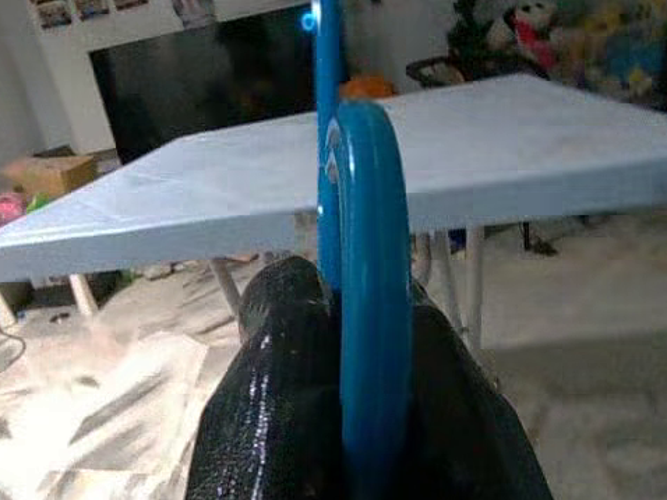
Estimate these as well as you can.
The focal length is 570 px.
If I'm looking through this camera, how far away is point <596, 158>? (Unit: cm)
49.7 cm.

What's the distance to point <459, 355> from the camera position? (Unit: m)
0.072 m.

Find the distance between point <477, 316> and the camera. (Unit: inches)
37.8 in.

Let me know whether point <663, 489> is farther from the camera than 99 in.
No.

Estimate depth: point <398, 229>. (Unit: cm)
6.1 cm.

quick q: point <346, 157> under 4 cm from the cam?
No.

